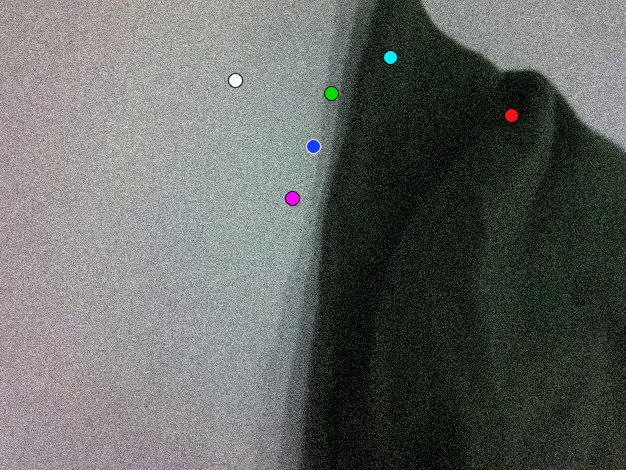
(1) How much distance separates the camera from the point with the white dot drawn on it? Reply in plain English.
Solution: In camera coordinates, the point with the white dot drawn on it has a depth of 197 millimeters.
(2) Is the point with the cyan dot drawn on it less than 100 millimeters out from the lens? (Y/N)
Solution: N.
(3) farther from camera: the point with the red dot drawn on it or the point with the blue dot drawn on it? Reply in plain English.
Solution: Between the point with the red dot drawn on it and the point with the blue dot drawn on it, the more distant from the lens is the point with the red dot drawn on it.
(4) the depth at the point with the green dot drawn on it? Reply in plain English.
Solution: The distance from the camera to the point with the green dot drawn on it is 220 millimeters.
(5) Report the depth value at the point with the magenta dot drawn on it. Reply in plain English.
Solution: The photo places the point with the magenta dot drawn on it at a depth of 203 millimeters.
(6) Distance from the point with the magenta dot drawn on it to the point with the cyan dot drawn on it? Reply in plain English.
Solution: In the real scene, the point with the cyan dot drawn on it and the point with the magenta dot drawn on it are separated by 77 millimeters, point to point.
